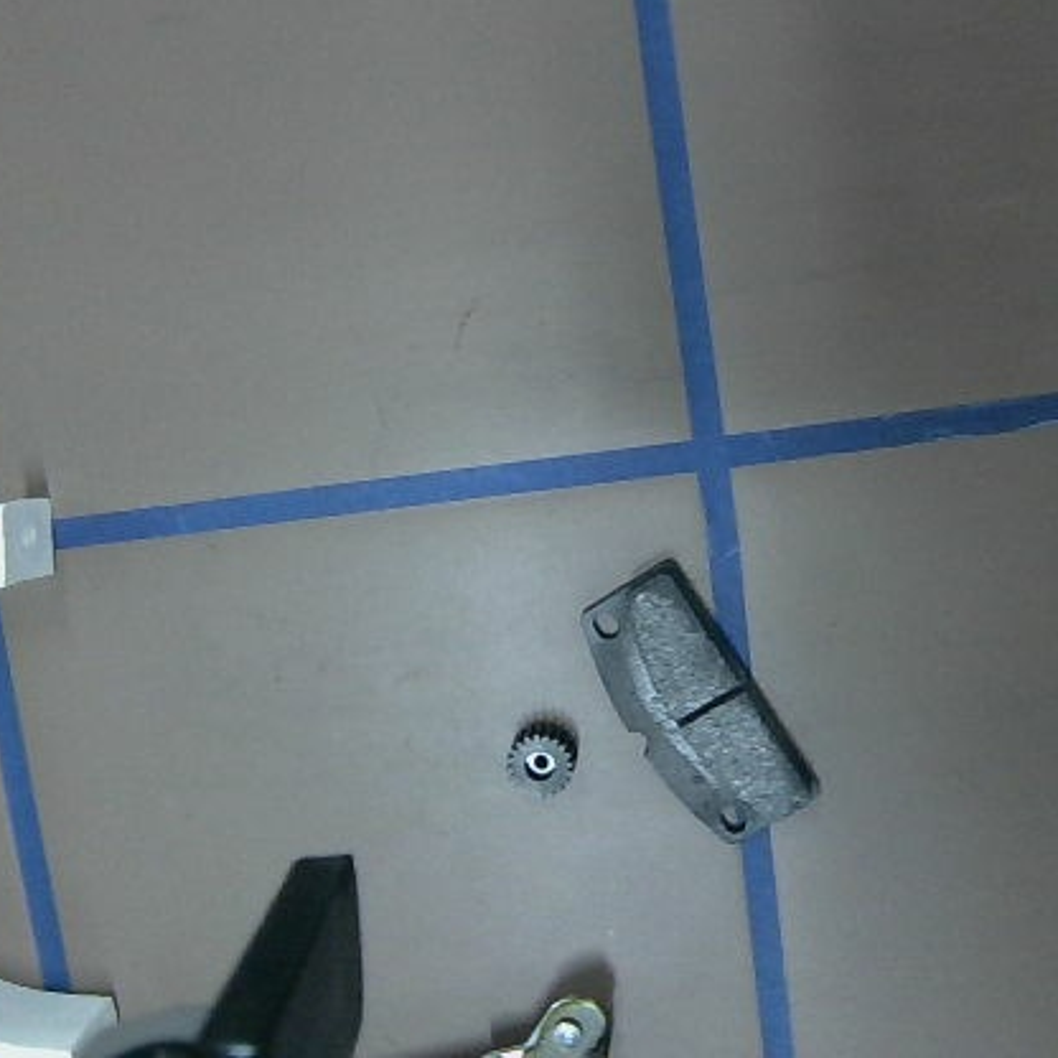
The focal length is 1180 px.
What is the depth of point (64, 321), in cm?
37.2
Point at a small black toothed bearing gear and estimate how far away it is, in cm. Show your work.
Location: (542, 759)
Opposite edges: (529, 788), (557, 723)
Size in pixels = √((557 − 529)² + (788 − 723)²) = 71 px
Actual size ≈ 2.2 cm
Distance from the camera = focal length × actual size / size in pixels = 1180 × 2.2 / 71 = 36.6 cm
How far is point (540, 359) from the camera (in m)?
0.365
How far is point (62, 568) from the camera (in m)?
0.383
